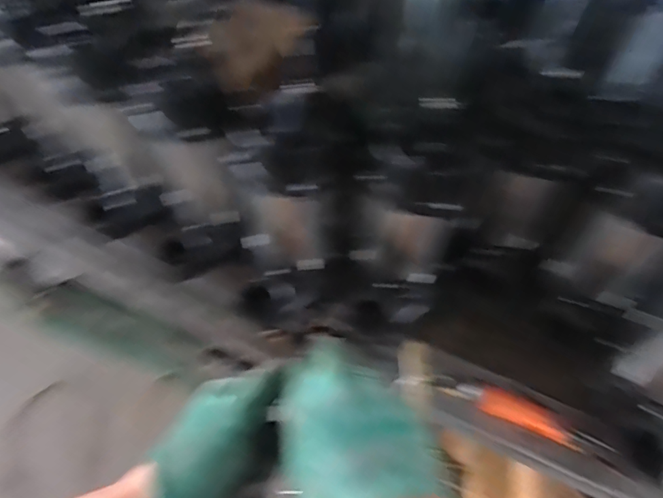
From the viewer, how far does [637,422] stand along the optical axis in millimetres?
580

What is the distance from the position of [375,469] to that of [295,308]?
455 mm

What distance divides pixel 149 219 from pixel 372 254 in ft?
1.318

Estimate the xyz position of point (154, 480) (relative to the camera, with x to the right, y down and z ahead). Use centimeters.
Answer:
(-11.5, 15.0, 29.5)

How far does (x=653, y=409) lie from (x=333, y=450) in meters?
0.522

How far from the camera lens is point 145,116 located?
653 mm

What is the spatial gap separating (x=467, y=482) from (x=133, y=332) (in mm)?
1065

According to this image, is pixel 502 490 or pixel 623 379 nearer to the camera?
pixel 623 379

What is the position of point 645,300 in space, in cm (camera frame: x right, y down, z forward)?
(43.8, 7.1, 59.8)

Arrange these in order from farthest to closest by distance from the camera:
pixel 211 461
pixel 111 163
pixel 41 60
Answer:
1. pixel 111 163
2. pixel 41 60
3. pixel 211 461

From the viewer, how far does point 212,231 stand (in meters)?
0.717

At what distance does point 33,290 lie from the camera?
1.680m

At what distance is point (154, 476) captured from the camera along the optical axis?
11.65 inches

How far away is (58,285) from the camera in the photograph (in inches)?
68.54

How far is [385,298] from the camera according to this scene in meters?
0.684

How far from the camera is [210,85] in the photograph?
1.922 ft

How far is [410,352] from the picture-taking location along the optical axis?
20.62 inches

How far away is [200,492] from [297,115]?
38.7 cm

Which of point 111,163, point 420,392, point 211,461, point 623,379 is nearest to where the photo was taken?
point 211,461

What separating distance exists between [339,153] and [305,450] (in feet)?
1.260

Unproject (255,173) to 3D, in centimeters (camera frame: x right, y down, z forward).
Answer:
(-9.9, -9.9, 59.8)

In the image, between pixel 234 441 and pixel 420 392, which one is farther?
pixel 420 392

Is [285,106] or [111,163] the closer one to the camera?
[285,106]
